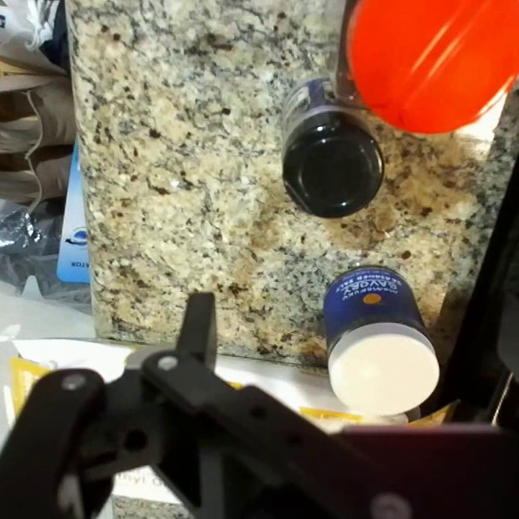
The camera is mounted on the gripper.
(1) More than 8 centimetres wide: is that true of the blue jar at x=375, y=327?
1) No
2) Yes
Solution: 1
(2) Work out how long the blue jar at x=375, y=327 is.
1) 9.7 centimetres
2) 5.9 centimetres
Solution: 1
